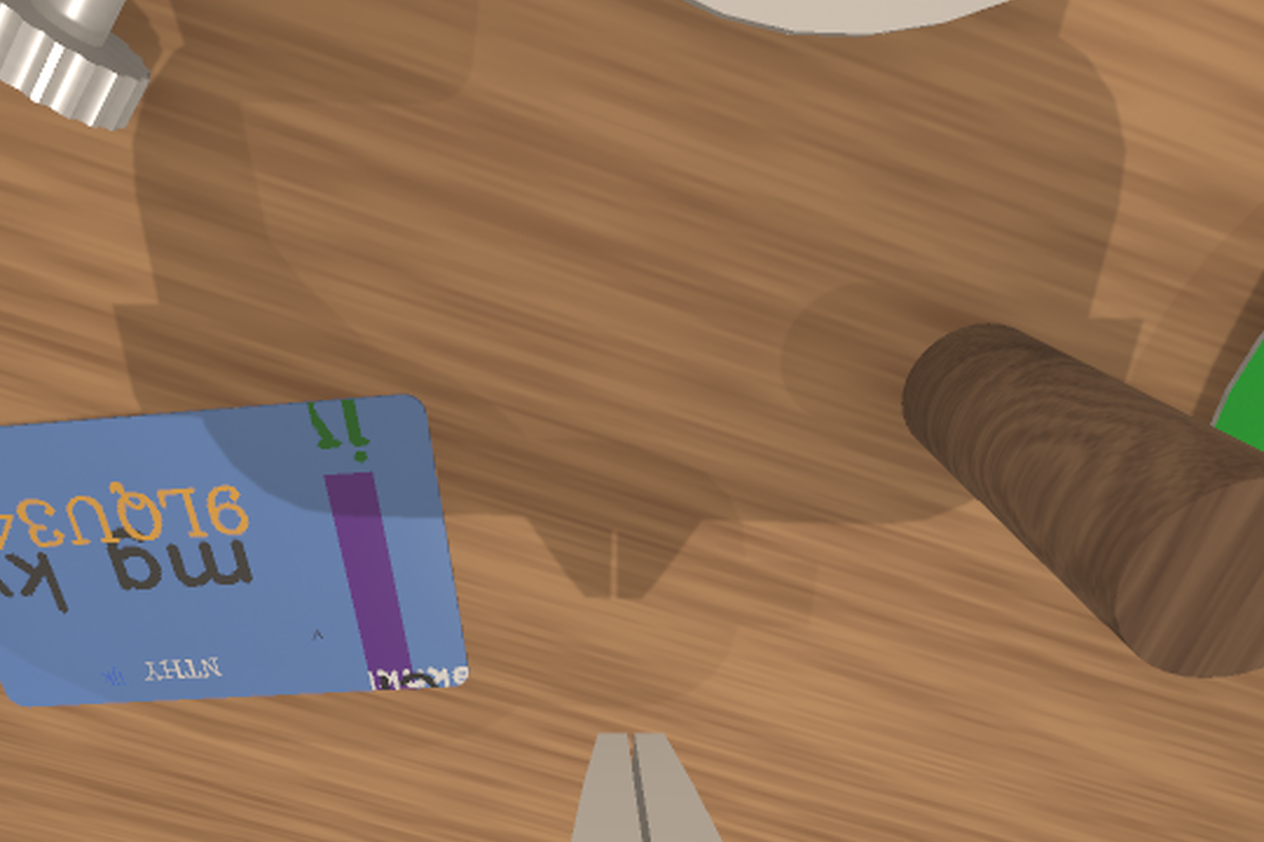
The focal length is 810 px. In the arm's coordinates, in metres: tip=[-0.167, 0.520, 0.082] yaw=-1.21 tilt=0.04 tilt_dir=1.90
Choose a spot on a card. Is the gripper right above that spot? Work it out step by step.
Card: pixel (200, 550)
Spot straight below the gripper: (620, 633)
Offset right in the image ≈ -0.070 m
Offset up in the image ≈ 0.016 m
Image right, in the arm's axes = (cos(yaw), sin(yaw)) = (cos(-1.21), sin(-1.21)) = (0.353, -0.936)
Image up, in the arm's axes = (-sin(yaw), cos(yaw)) = (0.936, 0.353)
Move = offset right · image right + offset up · image up = -0.070 · (0.353, -0.936) + 0.016 · (0.936, 0.353) = (-0.010, 0.071) m
Target = tip + move = (-0.167, 0.520) + (-0.010, 0.071) = (-0.177, 0.591) m
Distance to move = √((-0.010)² + 0.071²) = 0.072 m
Lined up (within 0.02 m)? 0.072 ≥ 0.02, so no
